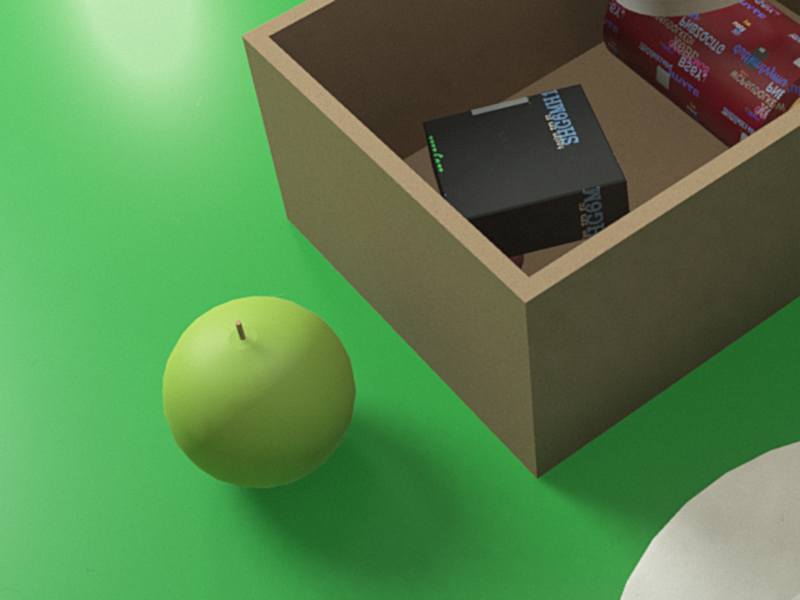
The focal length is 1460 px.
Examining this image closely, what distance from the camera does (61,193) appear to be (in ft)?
2.52

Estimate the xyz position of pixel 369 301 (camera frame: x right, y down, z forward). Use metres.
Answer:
(-0.014, 0.001, 0.695)

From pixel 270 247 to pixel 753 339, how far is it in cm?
23.8

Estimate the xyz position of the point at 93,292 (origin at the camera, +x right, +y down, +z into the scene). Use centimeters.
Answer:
(-15.1, -0.4, 72.1)

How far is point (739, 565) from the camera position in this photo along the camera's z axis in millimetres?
578

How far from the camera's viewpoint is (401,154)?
748 millimetres

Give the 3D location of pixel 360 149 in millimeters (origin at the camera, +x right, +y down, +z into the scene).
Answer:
(-16, -61, 595)

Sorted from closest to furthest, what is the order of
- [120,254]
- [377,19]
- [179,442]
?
[179,442]
[377,19]
[120,254]

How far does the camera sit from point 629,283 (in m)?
0.57

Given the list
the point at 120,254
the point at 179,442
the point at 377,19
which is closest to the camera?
the point at 179,442

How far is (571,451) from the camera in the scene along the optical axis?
0.63m

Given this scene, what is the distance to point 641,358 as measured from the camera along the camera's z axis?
61.6cm

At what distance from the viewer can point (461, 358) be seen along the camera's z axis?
2.055 feet

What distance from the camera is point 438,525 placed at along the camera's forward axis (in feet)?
2.02

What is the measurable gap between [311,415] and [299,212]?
15.2cm

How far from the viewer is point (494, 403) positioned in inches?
24.45

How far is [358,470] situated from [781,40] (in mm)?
272

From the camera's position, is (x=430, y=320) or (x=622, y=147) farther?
(x=622, y=147)

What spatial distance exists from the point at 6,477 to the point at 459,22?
0.994ft

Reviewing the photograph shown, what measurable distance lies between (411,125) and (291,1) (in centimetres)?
15.4

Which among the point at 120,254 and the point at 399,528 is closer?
the point at 399,528

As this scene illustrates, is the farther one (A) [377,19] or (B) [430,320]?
(A) [377,19]

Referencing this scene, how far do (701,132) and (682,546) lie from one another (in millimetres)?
246
